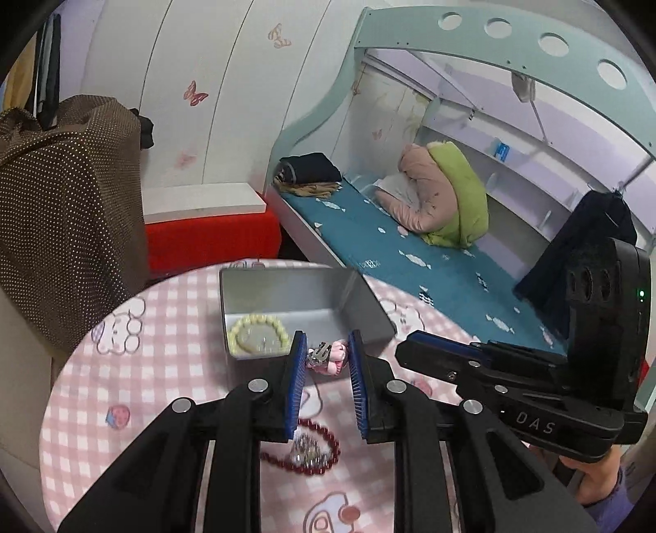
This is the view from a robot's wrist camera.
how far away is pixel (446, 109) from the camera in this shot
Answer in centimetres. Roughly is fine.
157 centimetres
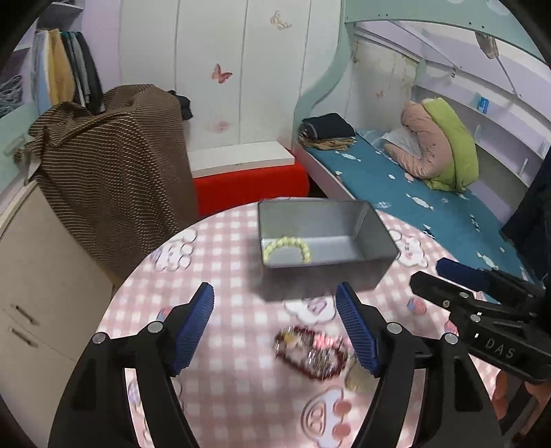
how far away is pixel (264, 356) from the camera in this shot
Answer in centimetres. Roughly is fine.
18 centimetres
